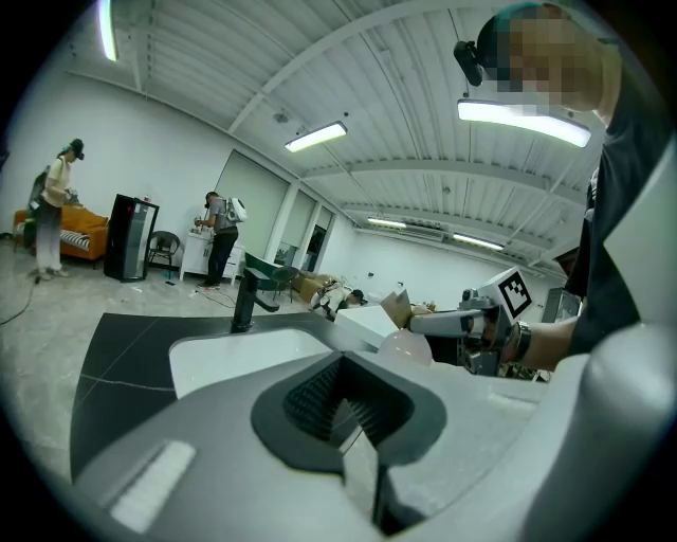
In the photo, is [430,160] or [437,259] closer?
[430,160]

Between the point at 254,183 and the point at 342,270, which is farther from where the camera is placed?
the point at 342,270

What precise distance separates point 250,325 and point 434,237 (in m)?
4.74

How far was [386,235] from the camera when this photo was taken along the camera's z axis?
4770 mm

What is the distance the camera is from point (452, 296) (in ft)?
12.55

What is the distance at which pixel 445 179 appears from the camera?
82.97 inches

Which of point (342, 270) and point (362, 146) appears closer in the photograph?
point (362, 146)

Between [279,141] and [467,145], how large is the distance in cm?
303.5

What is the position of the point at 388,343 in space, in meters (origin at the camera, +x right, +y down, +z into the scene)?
(0.068, 0.100, 0.208)

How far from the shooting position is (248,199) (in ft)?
9.79

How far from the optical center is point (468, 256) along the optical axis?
3.72m

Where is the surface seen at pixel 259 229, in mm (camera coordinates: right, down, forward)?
(-1861, -1004, 3408)

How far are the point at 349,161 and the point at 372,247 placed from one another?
293.9 cm

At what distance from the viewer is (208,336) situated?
33.3cm

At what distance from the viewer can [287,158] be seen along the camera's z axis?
297.1 centimetres

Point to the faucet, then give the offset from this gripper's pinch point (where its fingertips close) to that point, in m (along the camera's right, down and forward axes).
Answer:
[244,301], offset (-0.287, 0.031, 0.315)

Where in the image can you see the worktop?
(115, 348)

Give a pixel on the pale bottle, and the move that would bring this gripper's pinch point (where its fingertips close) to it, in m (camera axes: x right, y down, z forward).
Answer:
(407, 346), offset (0.085, 0.049, 0.088)

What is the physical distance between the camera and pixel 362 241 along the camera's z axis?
17.488ft

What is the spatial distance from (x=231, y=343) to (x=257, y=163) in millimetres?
3849
